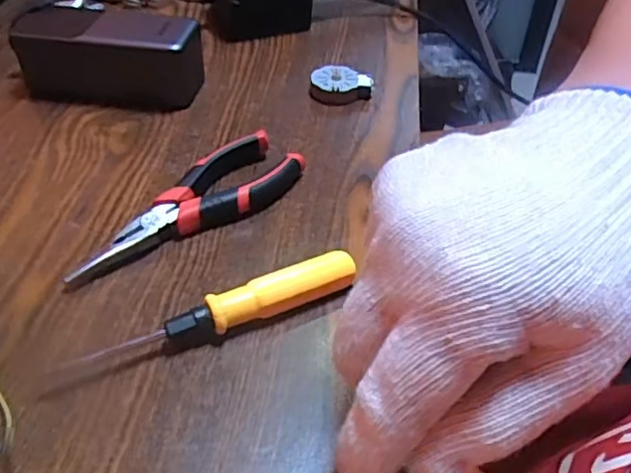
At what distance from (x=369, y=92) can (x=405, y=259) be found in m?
0.308

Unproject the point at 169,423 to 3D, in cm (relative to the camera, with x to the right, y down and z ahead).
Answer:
(-6.6, 8.4, 27.5)

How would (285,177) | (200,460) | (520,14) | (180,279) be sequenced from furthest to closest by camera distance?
(520,14)
(285,177)
(180,279)
(200,460)

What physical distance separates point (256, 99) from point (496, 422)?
34.1cm

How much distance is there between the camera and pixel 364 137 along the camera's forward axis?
44.4cm

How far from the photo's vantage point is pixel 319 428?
10.85 inches

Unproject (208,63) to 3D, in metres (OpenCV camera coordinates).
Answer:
(-0.089, -0.144, 0.508)

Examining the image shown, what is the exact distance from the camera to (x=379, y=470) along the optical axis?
7.78 inches

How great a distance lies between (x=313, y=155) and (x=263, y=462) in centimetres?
22.1

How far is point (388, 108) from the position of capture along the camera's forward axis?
0.475 meters

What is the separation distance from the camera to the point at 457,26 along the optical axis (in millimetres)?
1059

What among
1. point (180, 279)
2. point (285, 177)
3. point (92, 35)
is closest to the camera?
point (180, 279)

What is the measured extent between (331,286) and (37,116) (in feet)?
0.894

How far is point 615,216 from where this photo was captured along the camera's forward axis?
185mm

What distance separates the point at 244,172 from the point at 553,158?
0.242 meters

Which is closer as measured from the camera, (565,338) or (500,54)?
(565,338)

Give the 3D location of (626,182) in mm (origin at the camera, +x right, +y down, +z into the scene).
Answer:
(98, -17, 193)

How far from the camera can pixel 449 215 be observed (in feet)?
0.608

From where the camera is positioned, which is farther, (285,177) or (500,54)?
(500,54)

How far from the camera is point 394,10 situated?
57.3cm

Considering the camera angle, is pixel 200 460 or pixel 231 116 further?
pixel 231 116

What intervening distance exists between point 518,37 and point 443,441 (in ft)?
5.755

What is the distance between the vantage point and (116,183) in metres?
0.393
